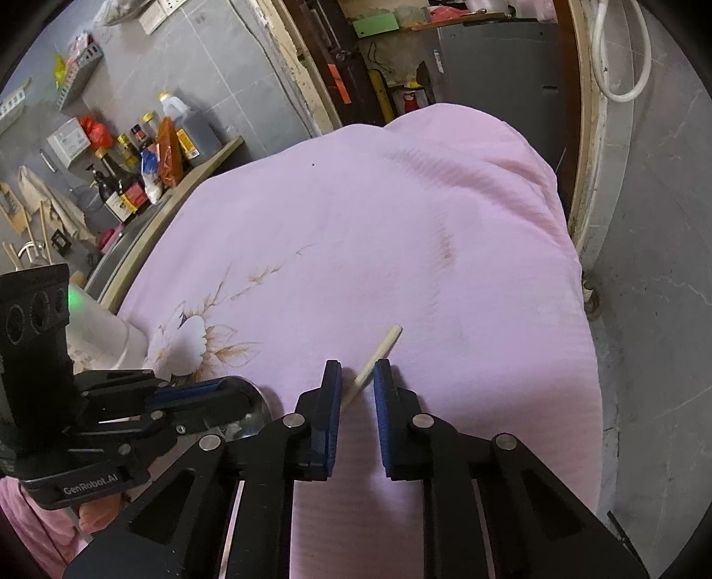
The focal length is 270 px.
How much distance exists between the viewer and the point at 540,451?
71 millimetres

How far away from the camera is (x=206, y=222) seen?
0.284 meters

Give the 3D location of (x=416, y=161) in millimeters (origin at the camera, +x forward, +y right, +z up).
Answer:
(189, 49, 104)

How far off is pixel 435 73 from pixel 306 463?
1.221 metres

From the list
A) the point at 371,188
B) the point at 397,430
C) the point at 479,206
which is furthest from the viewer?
the point at 371,188

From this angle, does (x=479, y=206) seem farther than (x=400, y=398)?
Yes

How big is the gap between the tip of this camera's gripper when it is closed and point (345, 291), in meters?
0.046

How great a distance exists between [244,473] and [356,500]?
51 mm

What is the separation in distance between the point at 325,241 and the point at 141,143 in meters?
0.849

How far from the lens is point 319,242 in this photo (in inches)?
7.26

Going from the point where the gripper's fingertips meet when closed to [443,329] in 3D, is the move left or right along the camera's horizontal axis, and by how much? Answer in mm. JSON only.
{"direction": "right", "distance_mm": 38}

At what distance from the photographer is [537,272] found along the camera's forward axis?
4.41 inches

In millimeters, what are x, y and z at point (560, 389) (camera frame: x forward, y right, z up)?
(81, 82, -37)

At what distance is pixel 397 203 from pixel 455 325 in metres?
0.098

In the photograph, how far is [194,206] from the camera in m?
0.338

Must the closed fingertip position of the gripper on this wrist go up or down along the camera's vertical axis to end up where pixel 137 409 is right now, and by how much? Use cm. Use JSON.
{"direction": "down", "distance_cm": 2.3}

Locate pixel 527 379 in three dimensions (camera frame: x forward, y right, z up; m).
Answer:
(0.089, 0.068, -0.032)

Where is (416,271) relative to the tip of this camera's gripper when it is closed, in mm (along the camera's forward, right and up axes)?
(9, 32, 50)

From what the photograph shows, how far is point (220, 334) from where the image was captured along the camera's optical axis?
0.173 m

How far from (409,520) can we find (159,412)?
4.61 inches

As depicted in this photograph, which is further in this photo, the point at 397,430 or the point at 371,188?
the point at 371,188

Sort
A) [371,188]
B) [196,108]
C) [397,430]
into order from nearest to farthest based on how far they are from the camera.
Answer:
[397,430] < [371,188] < [196,108]

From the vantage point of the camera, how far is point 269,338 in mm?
155

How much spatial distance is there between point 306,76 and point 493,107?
2.160 ft

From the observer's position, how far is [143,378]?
129 millimetres

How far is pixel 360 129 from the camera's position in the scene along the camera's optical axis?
25.8 centimetres

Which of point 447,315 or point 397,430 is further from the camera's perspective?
point 447,315
